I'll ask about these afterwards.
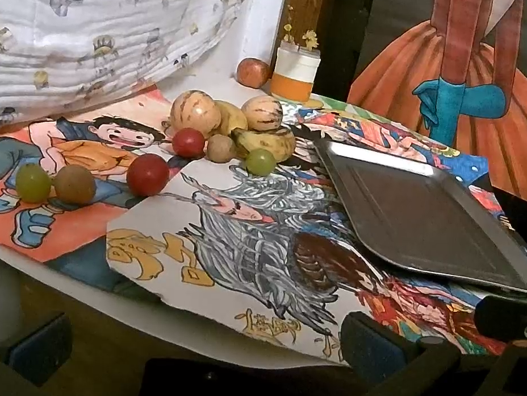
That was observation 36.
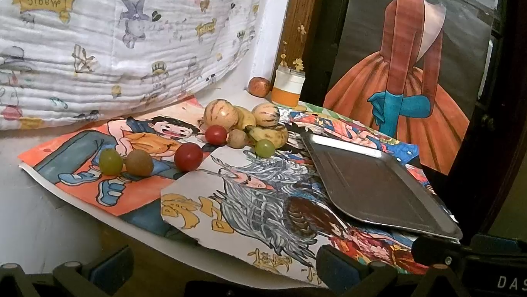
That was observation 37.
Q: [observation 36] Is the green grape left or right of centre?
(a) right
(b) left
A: (b) left
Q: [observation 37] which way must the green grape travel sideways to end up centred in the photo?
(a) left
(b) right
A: (b) right
